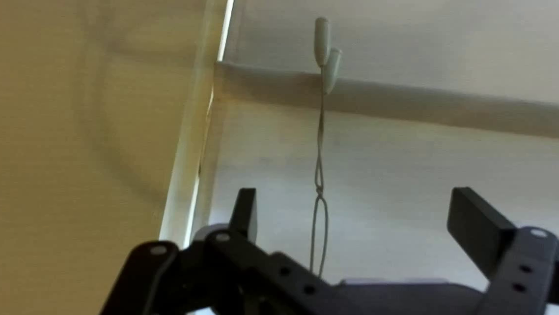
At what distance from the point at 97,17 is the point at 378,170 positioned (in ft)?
0.70

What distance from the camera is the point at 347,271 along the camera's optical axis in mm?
195

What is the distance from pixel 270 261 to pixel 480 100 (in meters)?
0.19

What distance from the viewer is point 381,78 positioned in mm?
231

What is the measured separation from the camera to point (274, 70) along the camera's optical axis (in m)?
0.23

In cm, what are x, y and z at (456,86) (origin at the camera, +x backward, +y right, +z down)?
(-23.0, 11.4, -4.5)

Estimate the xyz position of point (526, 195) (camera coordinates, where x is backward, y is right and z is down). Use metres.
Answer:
(-0.205, 0.142, 0.022)

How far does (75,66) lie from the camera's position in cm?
23.4

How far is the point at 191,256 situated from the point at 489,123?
0.19 meters

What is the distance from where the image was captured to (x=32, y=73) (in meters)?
0.23

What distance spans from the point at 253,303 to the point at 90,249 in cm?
14.3

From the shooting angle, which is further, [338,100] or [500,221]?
[338,100]

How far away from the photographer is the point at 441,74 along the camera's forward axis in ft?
0.77

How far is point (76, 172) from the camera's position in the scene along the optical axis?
8.38 inches

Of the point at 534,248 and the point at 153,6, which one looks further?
the point at 153,6

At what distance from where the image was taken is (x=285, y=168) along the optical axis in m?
0.21

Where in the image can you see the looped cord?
(320,173)
